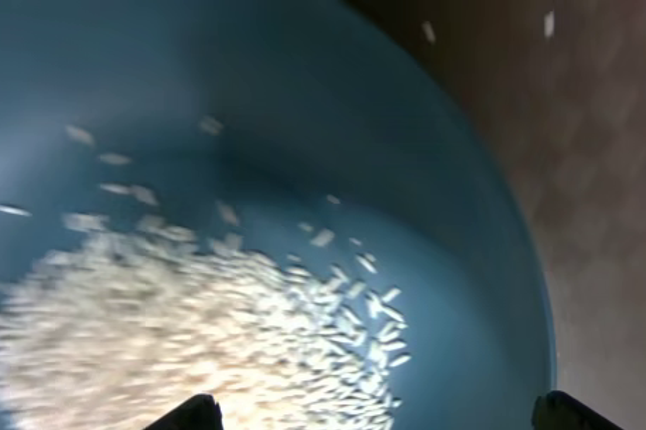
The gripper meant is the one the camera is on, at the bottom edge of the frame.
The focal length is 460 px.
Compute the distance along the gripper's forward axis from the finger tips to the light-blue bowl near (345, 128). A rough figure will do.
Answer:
7 centimeters.
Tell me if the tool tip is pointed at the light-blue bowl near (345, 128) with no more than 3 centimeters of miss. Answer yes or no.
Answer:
No.
